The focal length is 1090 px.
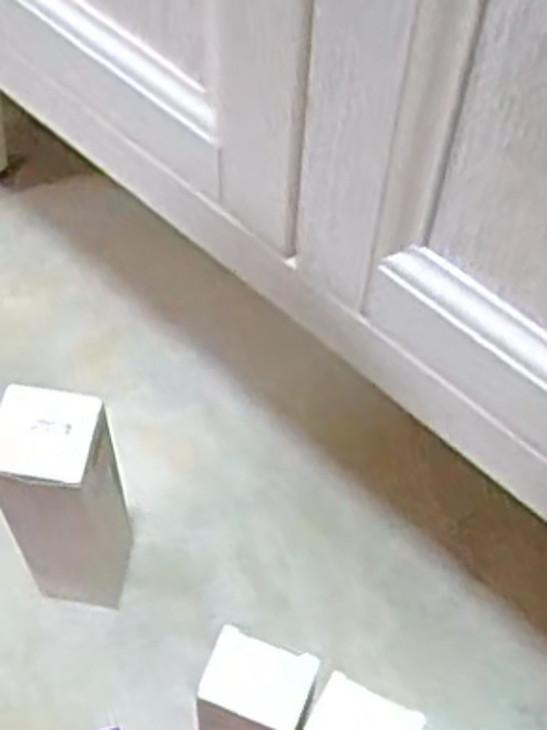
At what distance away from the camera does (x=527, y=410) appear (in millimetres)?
479

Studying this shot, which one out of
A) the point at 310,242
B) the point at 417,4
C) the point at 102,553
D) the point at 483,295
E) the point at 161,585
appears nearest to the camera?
the point at 417,4

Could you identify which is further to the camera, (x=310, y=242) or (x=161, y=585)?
(x=161, y=585)

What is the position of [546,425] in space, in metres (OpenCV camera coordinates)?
(0.117, 0.027, 0.481)

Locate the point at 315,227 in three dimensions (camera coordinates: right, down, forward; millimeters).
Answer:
(18, -60, 487)

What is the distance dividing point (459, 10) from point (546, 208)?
0.245 feet

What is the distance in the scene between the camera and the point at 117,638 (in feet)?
2.098

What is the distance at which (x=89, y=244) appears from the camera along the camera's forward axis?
0.789m

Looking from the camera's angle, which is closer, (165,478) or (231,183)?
(231,183)

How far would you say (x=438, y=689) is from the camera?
0.630 meters

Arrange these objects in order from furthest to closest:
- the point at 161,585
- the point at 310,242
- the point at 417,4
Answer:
the point at 161,585, the point at 310,242, the point at 417,4

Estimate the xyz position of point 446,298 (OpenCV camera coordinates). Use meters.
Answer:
(0.071, -0.026, 0.461)

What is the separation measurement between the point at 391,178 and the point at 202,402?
1.053 ft

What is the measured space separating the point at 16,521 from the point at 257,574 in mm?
174

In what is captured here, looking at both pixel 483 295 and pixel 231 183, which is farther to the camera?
pixel 231 183

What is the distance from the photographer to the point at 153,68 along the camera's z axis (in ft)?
1.644

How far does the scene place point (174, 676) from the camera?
2.057ft

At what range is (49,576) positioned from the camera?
0.607m

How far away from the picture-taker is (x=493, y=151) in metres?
0.391

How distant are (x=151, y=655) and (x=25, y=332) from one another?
0.811 ft

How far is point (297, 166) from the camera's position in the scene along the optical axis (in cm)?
47.7

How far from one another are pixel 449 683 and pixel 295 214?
0.990ft
